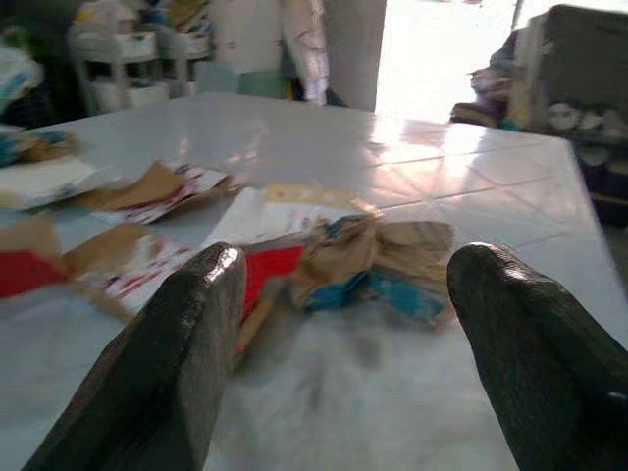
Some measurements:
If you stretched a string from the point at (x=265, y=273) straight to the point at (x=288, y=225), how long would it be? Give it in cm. 10.0
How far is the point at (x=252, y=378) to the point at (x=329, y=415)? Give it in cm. 4.5
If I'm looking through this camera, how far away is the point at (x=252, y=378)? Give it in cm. 21.0
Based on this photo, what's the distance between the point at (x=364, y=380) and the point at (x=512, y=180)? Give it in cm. 40.0
